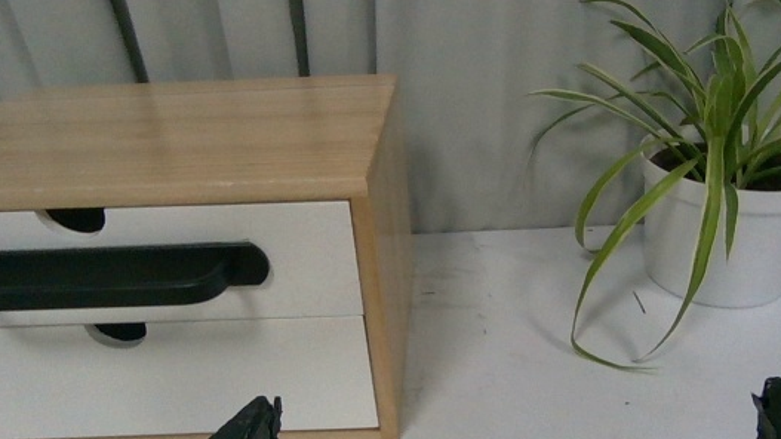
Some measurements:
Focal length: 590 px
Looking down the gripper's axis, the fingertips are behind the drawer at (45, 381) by 9 inches.
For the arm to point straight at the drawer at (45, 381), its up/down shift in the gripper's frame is 8 inches down.
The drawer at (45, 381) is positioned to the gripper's left.
